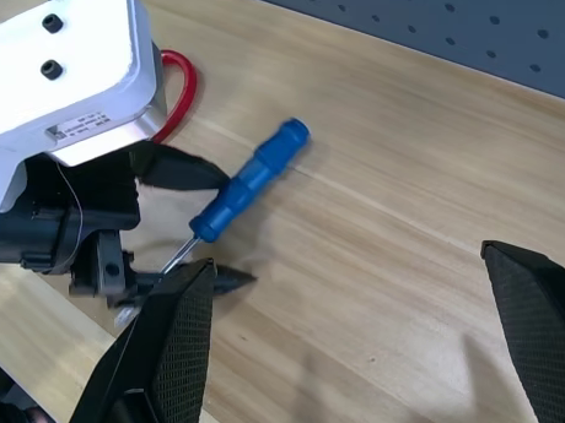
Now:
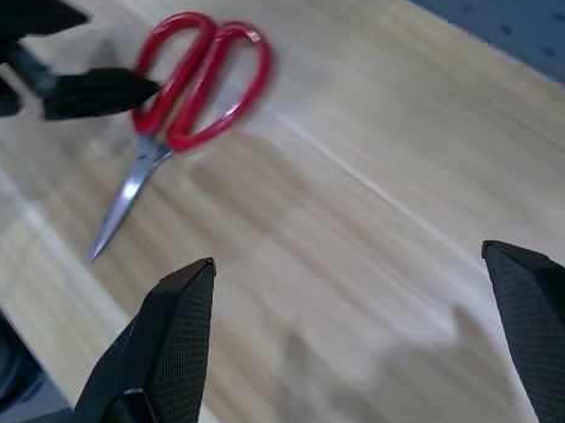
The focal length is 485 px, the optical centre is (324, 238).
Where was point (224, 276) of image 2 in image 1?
hidden
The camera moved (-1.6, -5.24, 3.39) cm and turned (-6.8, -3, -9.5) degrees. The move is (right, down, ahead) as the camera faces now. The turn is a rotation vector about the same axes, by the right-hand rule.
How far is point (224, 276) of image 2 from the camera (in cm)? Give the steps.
Match in image 1: hidden, so can't triangulate
Depth ≈ 26.0 cm
